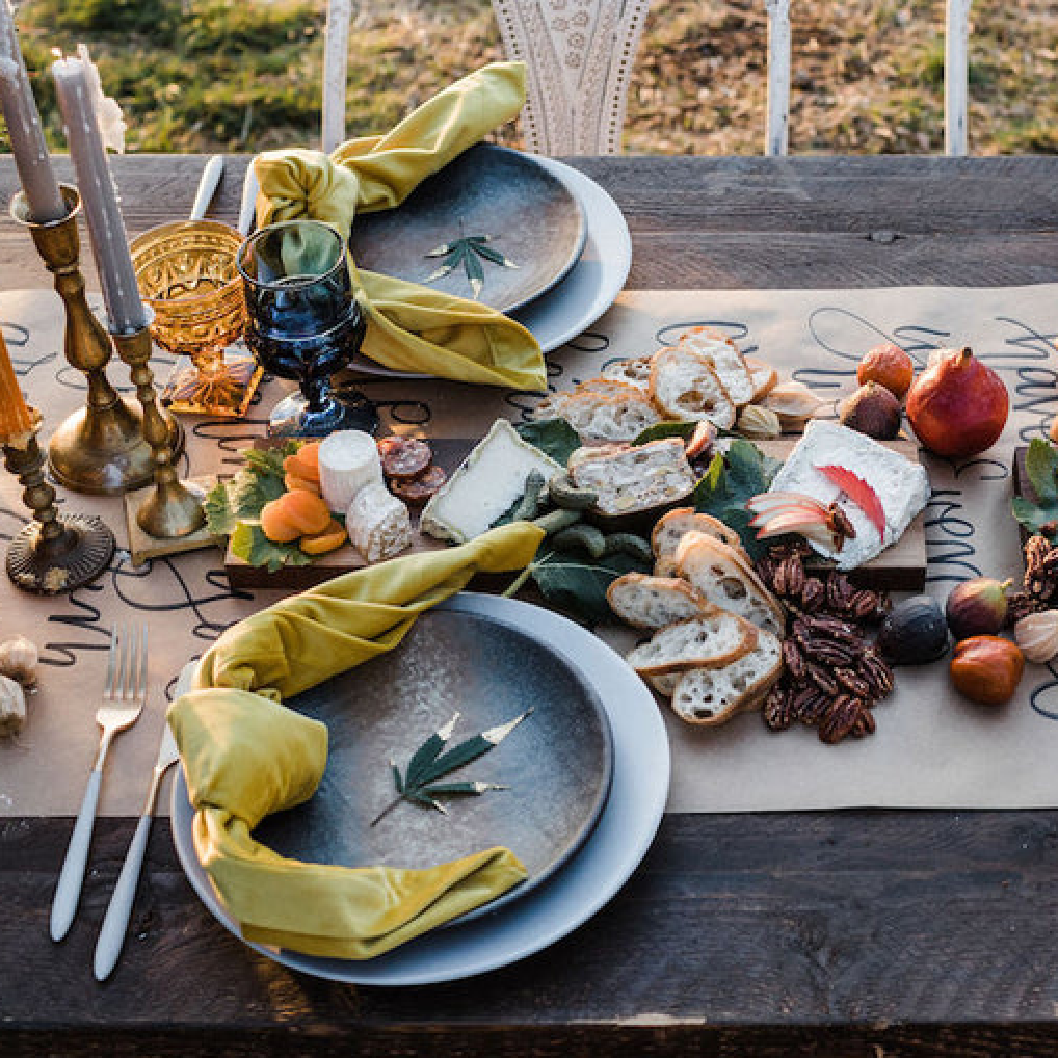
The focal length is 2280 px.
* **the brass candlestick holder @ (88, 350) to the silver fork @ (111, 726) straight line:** 0.25 meters
